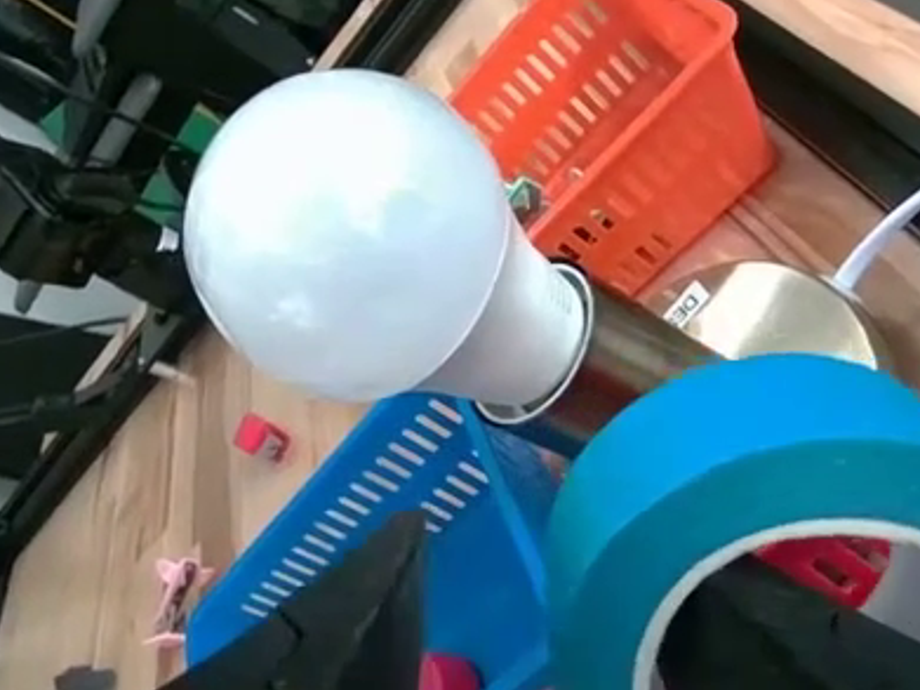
[request] I want to touch the blue tape roll at pixel (782, 446). How should I move, in my own frame?
[reply] The blue tape roll at pixel (782, 446) is 2.0 centimetres to the right, 2.6 centimetres up and 2.7 centimetres back.
[request] left or right for the blue basket at pixel (422, 458)
[reply] Left, judging by the image.
[request] How far does the arm still need to advance before the fingertips are even with the blue basket at pixel (422, 458)?
[reply] It's 14.3 centimetres.
